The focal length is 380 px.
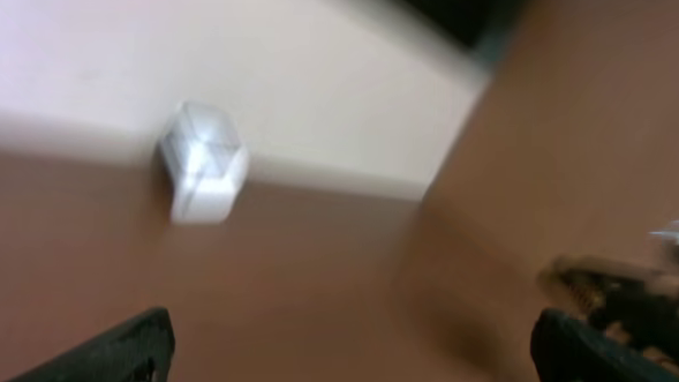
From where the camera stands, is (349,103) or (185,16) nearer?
(185,16)

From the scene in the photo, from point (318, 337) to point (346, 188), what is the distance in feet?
1.74

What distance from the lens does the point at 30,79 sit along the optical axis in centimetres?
47.2

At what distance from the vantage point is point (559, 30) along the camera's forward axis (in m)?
0.86

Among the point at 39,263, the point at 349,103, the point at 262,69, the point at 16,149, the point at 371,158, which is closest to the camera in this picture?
the point at 39,263

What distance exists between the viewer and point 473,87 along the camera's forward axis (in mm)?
1016

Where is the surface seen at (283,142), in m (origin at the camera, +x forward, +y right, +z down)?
(0.749, -0.111, -0.096)

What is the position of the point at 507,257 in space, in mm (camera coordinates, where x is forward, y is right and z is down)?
(923, 423, 168)

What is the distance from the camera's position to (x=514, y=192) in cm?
92.8

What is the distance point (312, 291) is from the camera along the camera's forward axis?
49.0cm

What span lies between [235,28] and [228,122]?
6.14 inches

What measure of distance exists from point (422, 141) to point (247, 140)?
499mm

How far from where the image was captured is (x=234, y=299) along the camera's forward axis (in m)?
0.41

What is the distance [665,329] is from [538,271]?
22.41 inches

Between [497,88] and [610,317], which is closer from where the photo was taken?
[610,317]

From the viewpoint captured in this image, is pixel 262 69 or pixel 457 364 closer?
pixel 457 364

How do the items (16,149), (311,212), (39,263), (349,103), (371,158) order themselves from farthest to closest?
(371,158) → (349,103) → (311,212) → (16,149) → (39,263)

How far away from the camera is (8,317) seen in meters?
0.29

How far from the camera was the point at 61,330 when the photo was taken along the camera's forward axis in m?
0.30

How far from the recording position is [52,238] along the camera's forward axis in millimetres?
377

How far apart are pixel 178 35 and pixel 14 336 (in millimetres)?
422

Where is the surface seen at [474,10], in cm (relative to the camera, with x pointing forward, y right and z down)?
(87.4, 31.9, -42.4)

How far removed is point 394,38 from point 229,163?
1.483 feet
